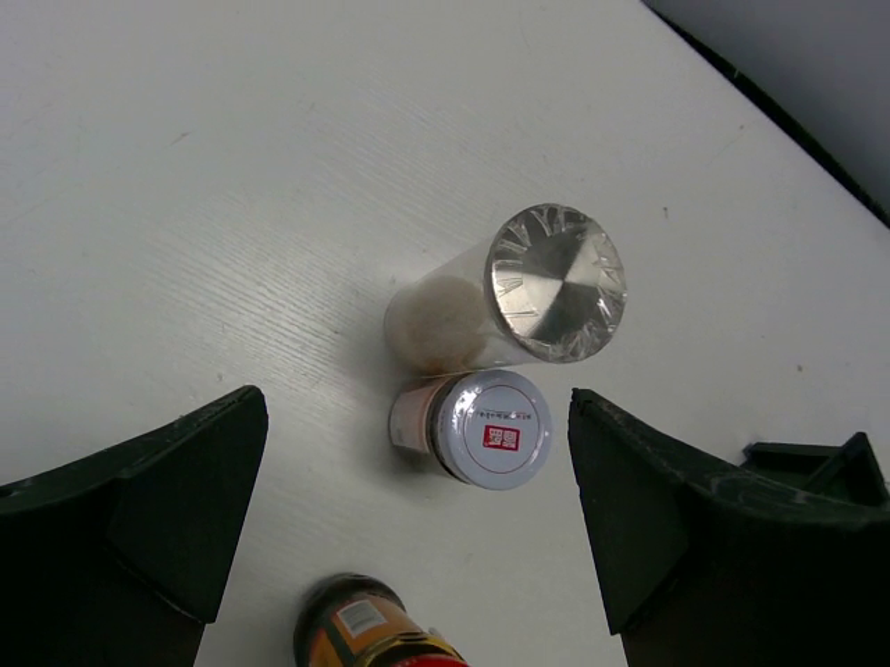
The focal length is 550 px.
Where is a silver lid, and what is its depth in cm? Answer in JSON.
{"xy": [556, 282], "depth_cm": 23.0}
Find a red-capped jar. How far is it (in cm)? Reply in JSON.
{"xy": [369, 634], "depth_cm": 25.1}
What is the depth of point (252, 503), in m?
0.315
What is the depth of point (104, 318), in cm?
29.8
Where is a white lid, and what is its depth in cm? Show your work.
Location: (490, 428)
Opposite edges: (493, 370), (493, 488)
Size in pixels = 488 − 370 = 118 px
Real size ≈ 5.9 cm
Depth = focal length × real size / size in pixels = 550 × 5.9 / 118 = 27.5 cm
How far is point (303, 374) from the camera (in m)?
0.336
